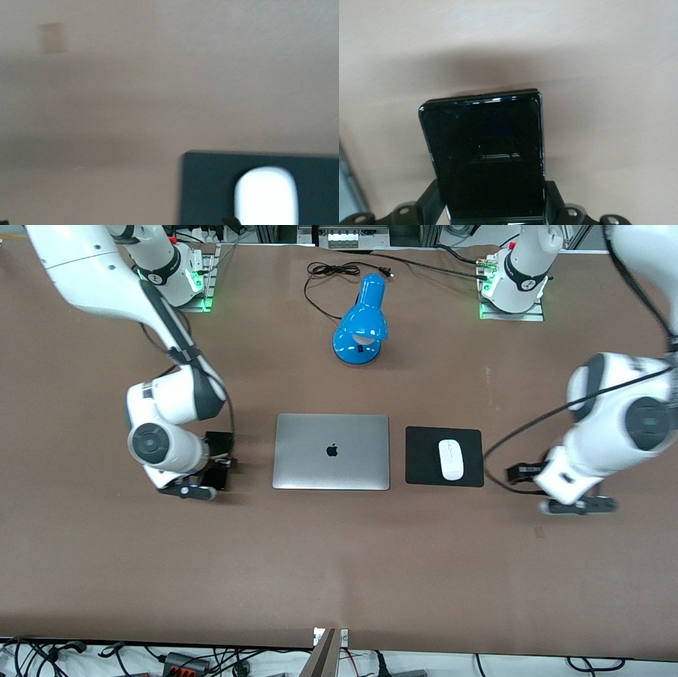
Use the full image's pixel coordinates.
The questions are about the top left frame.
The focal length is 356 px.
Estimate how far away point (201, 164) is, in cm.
37.4
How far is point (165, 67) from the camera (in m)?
0.36
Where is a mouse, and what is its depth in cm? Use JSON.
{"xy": [266, 211], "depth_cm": 36.4}
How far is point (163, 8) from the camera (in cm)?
34.8
